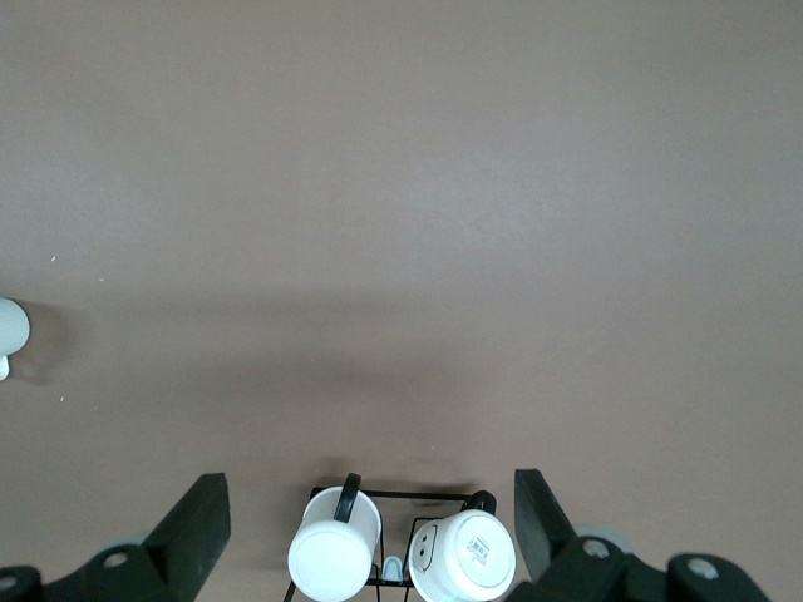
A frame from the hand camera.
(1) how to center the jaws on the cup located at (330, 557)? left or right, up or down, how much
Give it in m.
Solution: 0.062 m left; 0.236 m down
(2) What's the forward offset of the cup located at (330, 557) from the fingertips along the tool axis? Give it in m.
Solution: About 0.302 m
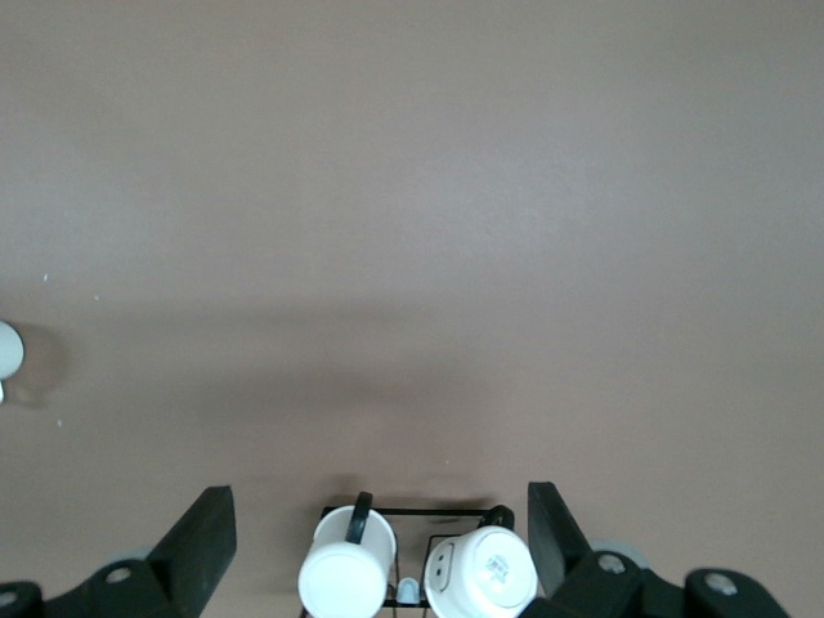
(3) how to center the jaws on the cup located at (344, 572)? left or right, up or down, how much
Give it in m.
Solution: 0.055 m left; 0.230 m down
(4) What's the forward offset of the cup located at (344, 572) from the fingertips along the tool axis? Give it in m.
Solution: About 0.293 m
